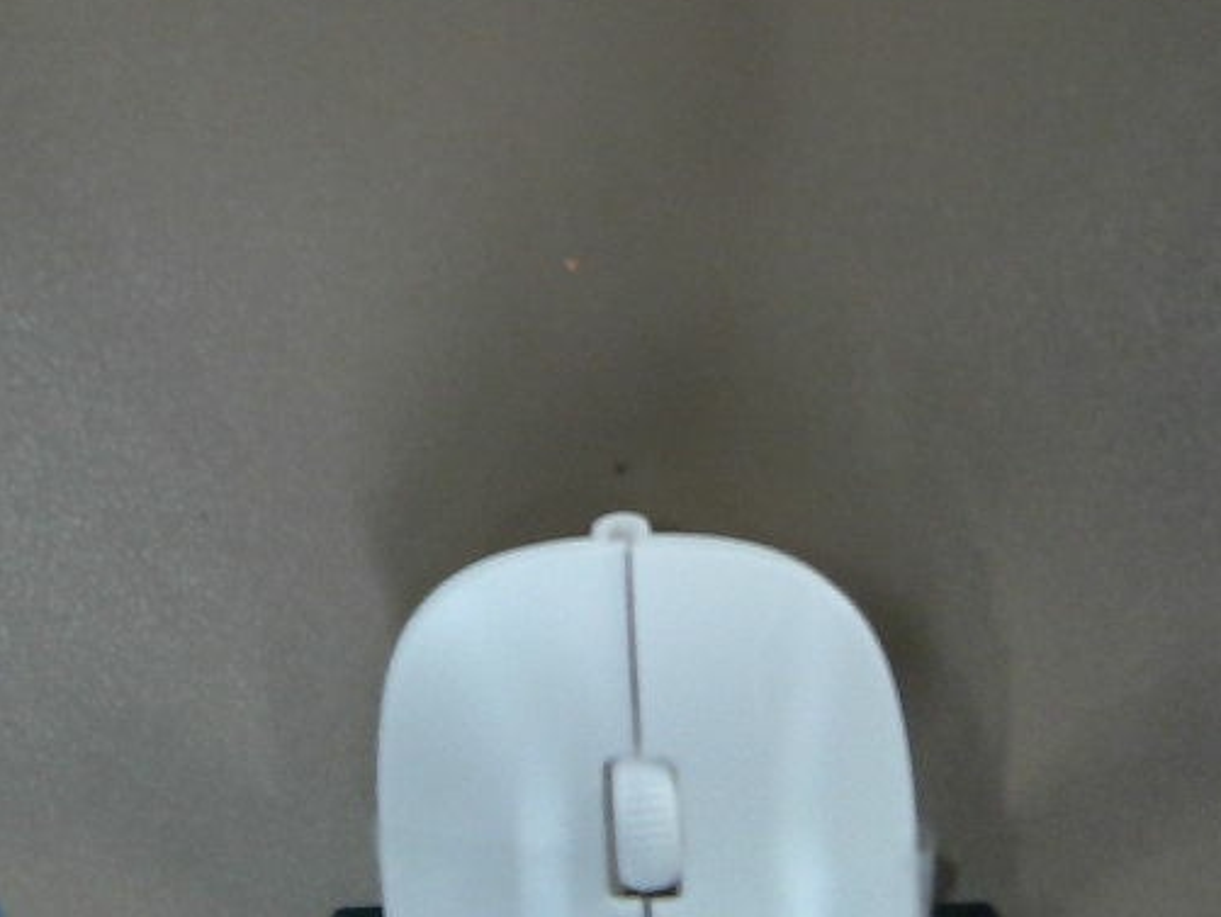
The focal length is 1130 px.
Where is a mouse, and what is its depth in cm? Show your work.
Pixel: (640, 721)
Edges: (380, 713), (901, 713)
Size in pixels = 901 - 380 = 521 px
Real size ≈ 5.2 cm
Distance = focal length × real size / size in pixels = 1130 × 5.2 / 521 = 11.3 cm
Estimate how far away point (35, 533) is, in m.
0.14
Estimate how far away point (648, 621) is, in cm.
11.2
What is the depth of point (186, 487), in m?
0.14
